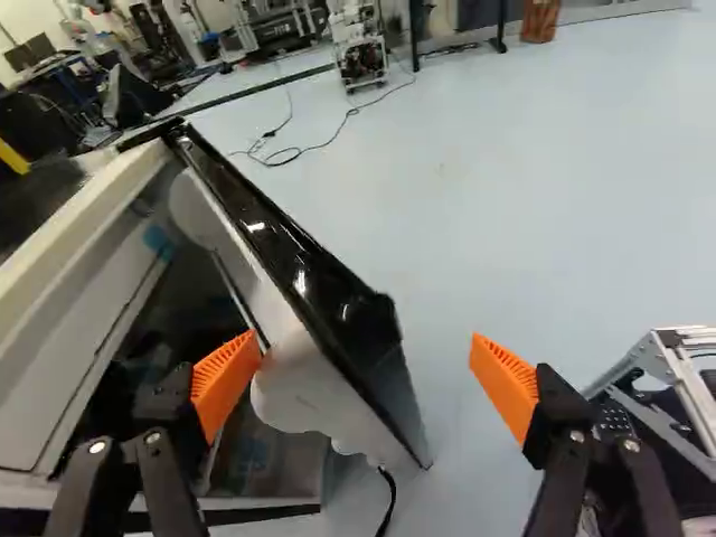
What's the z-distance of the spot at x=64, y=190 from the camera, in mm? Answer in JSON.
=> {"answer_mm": 314}
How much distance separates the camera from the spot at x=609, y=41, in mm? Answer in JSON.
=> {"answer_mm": 2346}
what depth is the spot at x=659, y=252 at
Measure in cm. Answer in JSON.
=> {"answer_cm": 100.3}
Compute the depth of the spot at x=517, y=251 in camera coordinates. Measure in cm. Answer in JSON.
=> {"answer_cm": 112.9}
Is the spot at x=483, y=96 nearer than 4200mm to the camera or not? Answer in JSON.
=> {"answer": true}
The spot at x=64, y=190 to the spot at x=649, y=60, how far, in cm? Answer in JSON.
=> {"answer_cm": 347.9}
